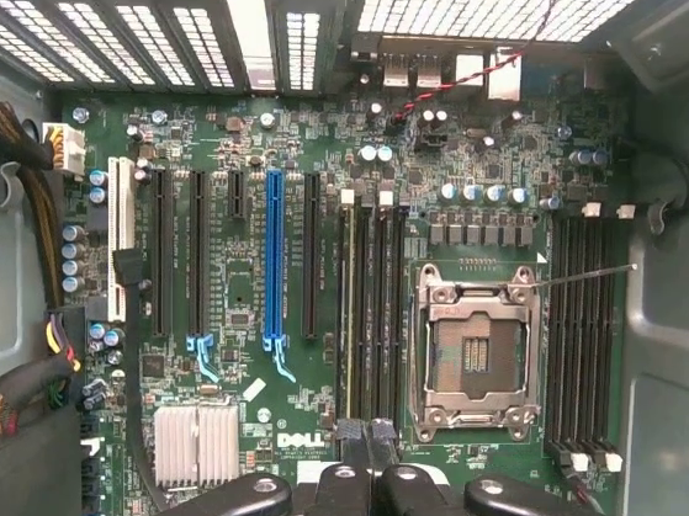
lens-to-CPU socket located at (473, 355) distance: 11 inches
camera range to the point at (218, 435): 10 inches
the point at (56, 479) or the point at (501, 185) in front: The point at (56, 479)
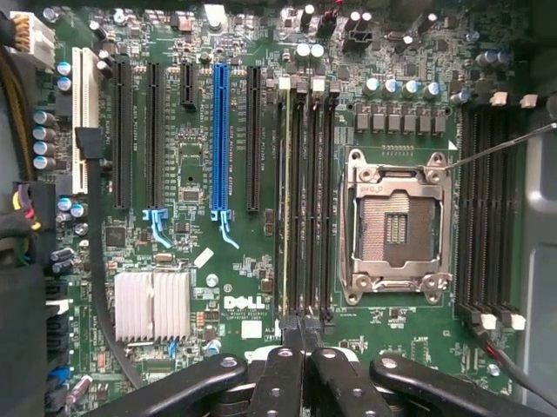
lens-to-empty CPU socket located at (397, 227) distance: 9 inches
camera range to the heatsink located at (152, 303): 8 inches
